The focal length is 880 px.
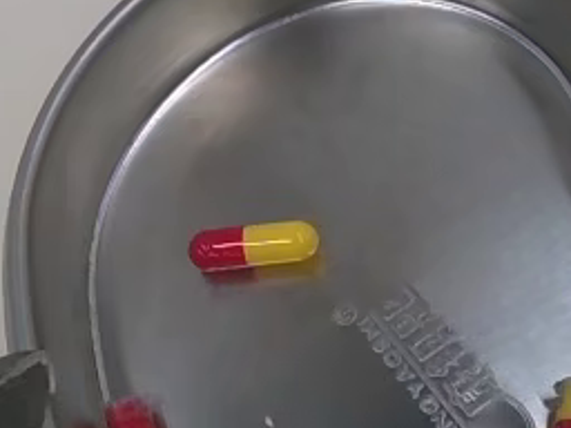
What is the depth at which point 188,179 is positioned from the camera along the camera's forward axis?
169mm

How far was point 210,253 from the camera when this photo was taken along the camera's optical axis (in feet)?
0.505

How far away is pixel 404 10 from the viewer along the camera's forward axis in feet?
0.572

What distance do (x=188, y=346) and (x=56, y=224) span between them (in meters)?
0.034

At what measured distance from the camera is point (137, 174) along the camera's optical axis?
171mm

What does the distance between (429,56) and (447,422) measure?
0.230ft

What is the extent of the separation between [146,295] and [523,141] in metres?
0.072

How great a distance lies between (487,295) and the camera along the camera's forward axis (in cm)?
14.4

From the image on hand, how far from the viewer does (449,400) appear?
13.6cm

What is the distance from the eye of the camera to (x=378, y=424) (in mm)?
137

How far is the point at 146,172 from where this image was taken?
0.171 m

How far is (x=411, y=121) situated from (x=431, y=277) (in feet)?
0.104

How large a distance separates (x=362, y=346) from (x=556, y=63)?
2.43 inches

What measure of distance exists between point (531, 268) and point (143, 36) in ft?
0.282

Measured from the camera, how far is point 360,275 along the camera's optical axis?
151mm

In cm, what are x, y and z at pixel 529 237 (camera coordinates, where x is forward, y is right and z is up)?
(14.7, 4.0, -0.4)

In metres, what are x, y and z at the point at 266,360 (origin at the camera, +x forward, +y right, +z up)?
(0.147, -0.003, -0.025)

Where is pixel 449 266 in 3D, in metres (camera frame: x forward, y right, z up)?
(0.148, 0.027, -0.009)
